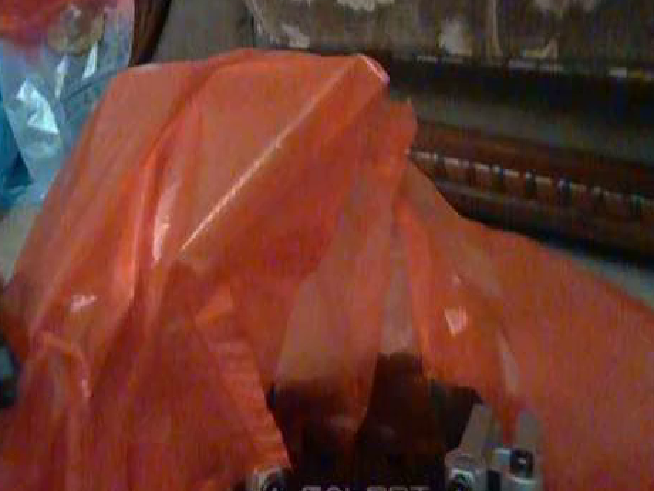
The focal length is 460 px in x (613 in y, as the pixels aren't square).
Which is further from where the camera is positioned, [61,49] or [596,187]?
[61,49]

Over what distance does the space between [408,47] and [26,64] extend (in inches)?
27.08

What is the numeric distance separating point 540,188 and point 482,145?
85 mm

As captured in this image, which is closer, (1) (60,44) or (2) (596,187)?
(2) (596,187)

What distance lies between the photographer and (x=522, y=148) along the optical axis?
1.946 feet

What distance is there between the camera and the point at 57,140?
2.679 ft

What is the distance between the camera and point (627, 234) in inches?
22.66

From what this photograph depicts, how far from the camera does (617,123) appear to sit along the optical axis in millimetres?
540

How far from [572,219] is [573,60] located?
7.97 inches

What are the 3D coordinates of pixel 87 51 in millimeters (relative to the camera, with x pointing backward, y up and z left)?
(-827, 261, 432)

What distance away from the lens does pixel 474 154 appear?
0.617 m

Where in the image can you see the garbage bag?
[223, 239]

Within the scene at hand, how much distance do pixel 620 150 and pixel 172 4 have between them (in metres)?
0.629

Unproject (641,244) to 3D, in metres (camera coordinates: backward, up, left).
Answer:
(-0.576, 0.001, -0.395)

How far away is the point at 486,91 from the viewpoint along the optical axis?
579mm

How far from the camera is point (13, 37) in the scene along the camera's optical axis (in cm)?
80.2

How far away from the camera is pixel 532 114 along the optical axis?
1.880 feet
